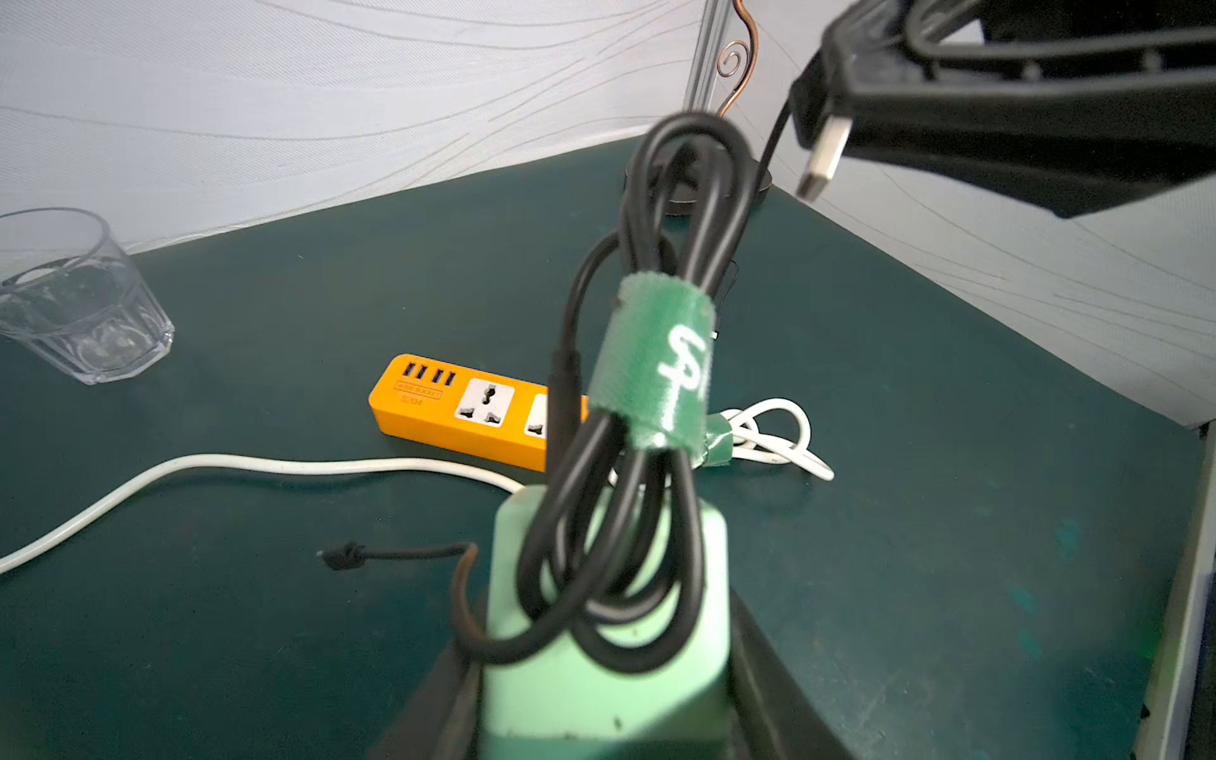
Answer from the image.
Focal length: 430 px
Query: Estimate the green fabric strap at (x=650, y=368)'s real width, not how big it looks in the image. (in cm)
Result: Approximately 1.9 cm
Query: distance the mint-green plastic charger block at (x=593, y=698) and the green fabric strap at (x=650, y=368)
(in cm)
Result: Approximately 4.9 cm
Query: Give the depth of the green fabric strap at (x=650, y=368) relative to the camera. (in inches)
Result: Approximately 2.6 in
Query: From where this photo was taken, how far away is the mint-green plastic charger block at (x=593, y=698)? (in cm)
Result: Approximately 6.7 cm
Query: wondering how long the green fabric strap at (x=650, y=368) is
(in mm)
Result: Approximately 28 mm
